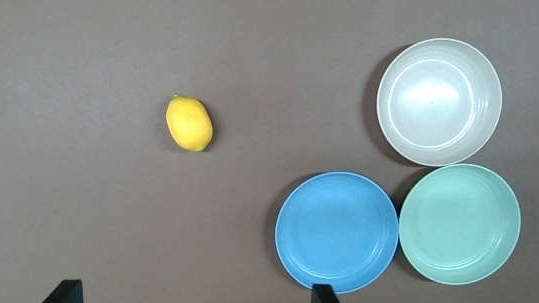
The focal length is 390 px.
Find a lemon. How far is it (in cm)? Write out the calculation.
Location: (186, 114)
Opposite edges: (179, 95), (198, 151)
Span in the image = sqrt((198 - 179)^2 + (151 - 95)^2) = 59 px
Real span ≈ 8.7 cm
Depth = focal length * real span / span in the image = 390 * 8.7 / 59 = 57.5 cm
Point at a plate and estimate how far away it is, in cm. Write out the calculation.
Location: (337, 226)
Opposite edges: (276, 232), (397, 232)
Span in the image = 397 - 276 = 121 px
Real span ≈ 19.4 cm
Depth = focal length * real span / span in the image = 390 * 19.4 / 121 = 62.5 cm
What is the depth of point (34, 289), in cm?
63.4
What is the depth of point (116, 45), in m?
0.61
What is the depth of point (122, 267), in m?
0.63
